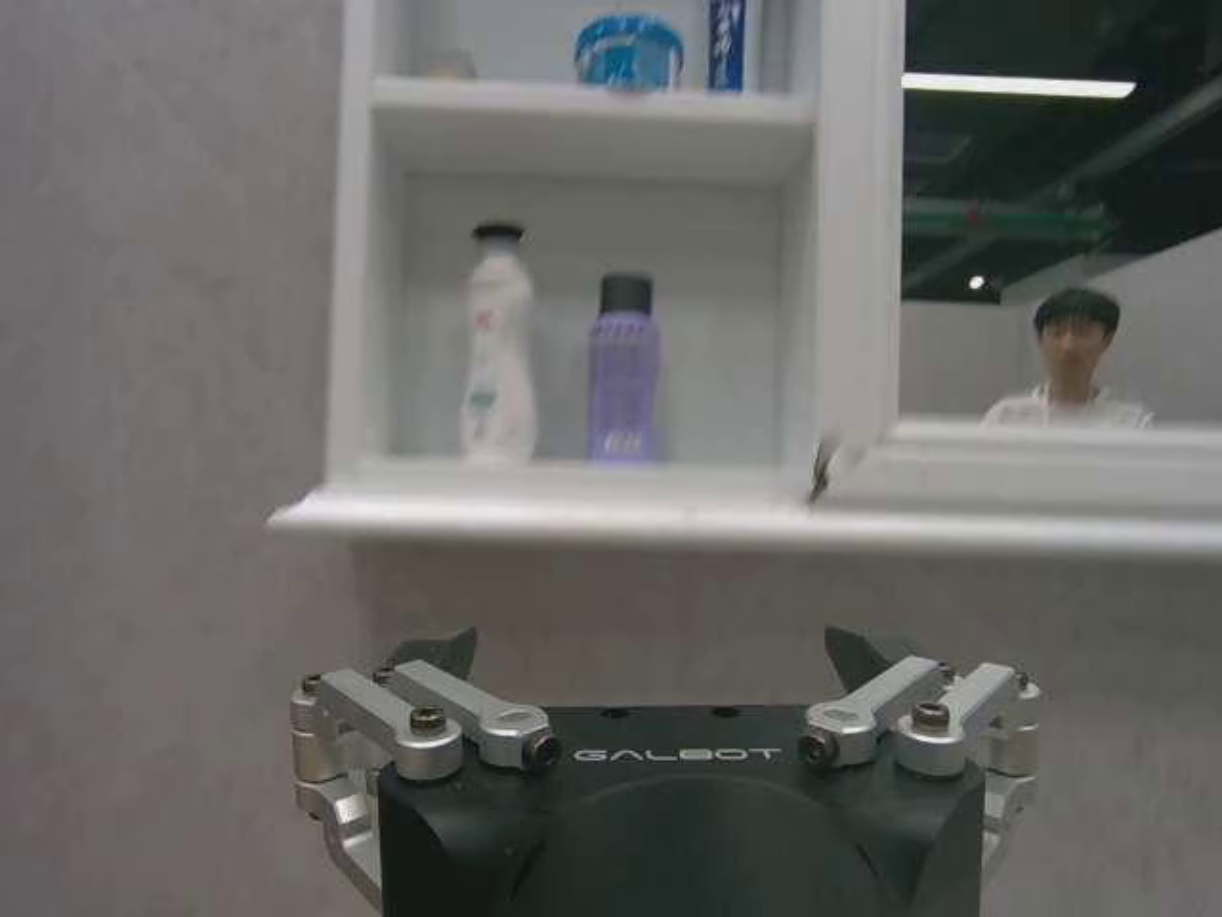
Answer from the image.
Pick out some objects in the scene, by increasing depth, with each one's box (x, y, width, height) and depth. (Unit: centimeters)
blue round container: [575, 15, 109, 75], 44.1 cm
white bottle: [460, 222, 78, 240], 45.4 cm
purple bottle: [588, 273, 73, 191], 46.4 cm
blue and white box: [708, 0, 54, 92], 50.6 cm
white framed mirror: [821, 0, 401, 546], 51.9 cm
white wall cabinet: [271, 0, 894, 552], 53.7 cm

